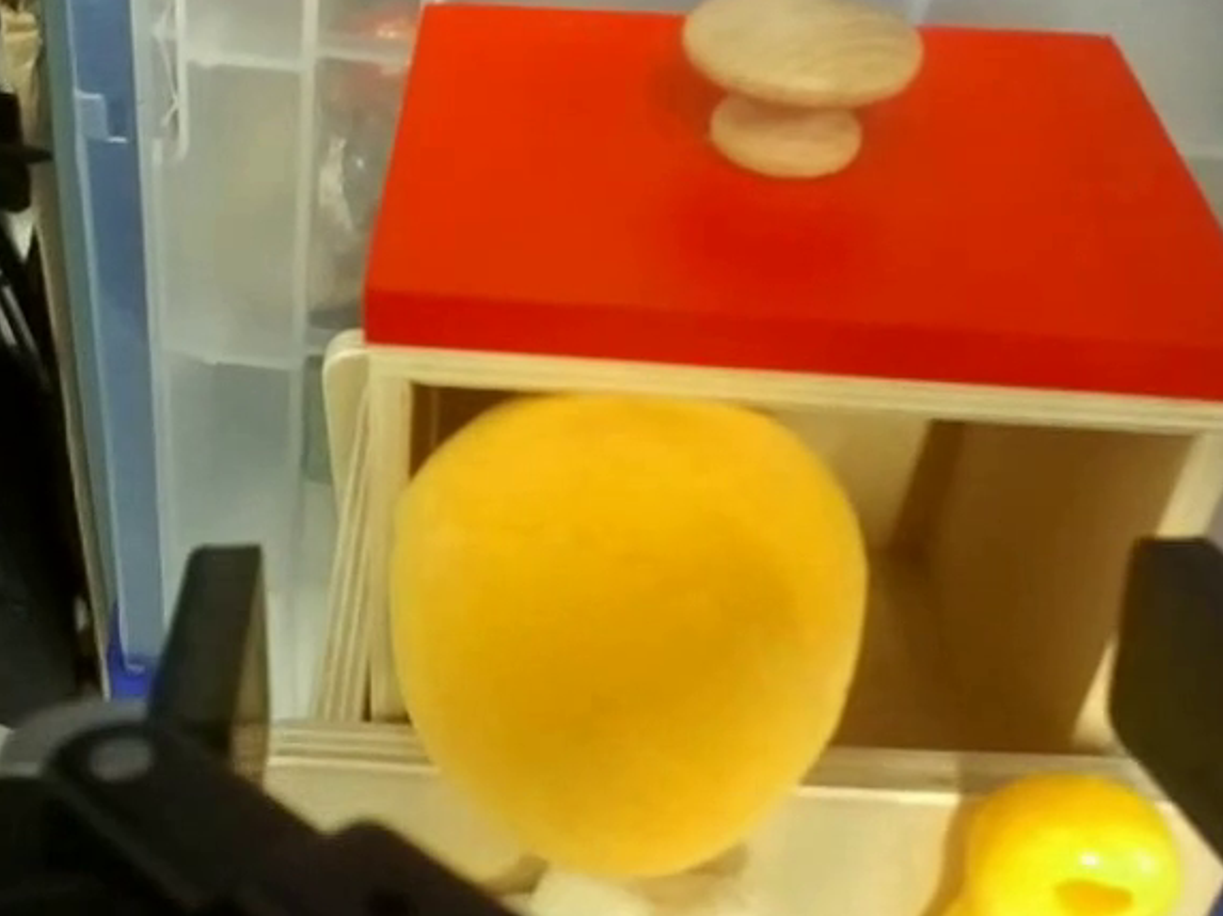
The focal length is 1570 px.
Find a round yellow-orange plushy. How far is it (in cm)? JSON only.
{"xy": [624, 526], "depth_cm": 20.2}
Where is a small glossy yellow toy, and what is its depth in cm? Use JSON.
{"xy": [1070, 850], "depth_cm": 21.4}
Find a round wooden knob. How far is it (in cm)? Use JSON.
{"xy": [805, 50], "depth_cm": 21.2}
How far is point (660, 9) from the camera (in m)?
0.280
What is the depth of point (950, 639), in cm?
30.1
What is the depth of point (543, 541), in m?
0.204
